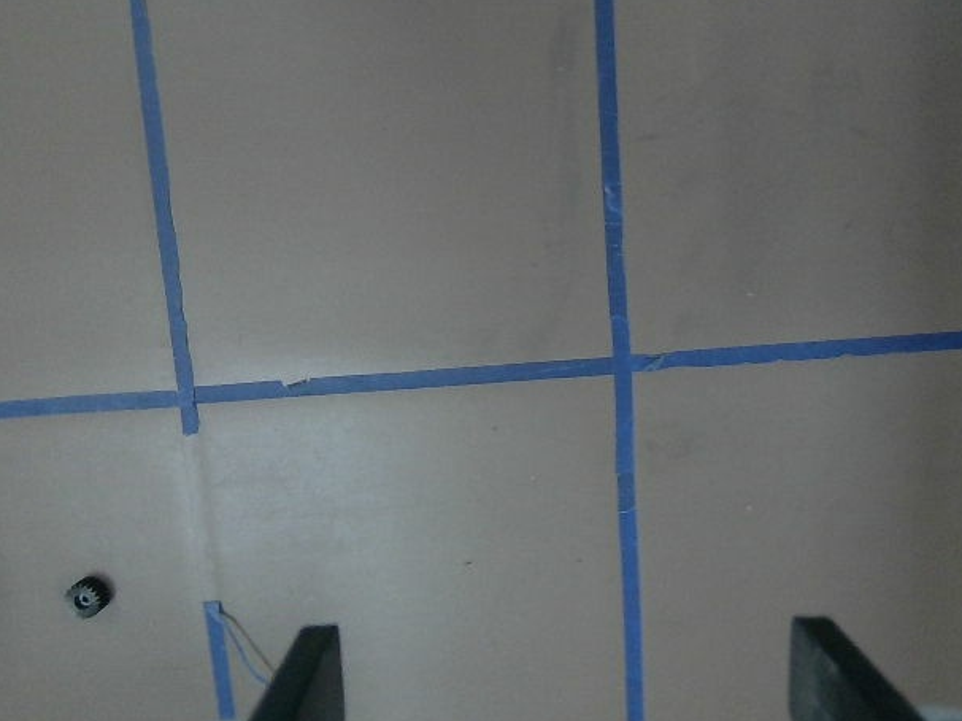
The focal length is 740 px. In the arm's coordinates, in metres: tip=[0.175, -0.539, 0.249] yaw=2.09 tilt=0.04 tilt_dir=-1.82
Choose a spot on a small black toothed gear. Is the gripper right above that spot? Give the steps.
Small black toothed gear: at (88, 594)
Going straight down, the gripper lands at: (541, 435)
Gap right in the image ≈ -0.266 m
Gap up in the image ≈ -0.089 m
Image right, in the arm's axes = (cos(yaw), sin(yaw)) = (cos(2.09), sin(2.09)) = (-0.496, 0.868)
Image up, in the arm's axes = (-sin(yaw), cos(yaw)) = (-0.868, -0.496)
Move = gap right × image right + gap up × image up = -0.266 × (-0.496, 0.868) + (-0.089) × (-0.868, -0.496) = (0.209, -0.187) m
New position = tip + move = (0.175, -0.539) + (0.209, -0.187) = (0.384, -0.726) m
Distance to move = √(0.209² + (-0.187)²) = 0.280 m
Lined up (within 0.02 m)? 0.280 ≥ 0.02, so no
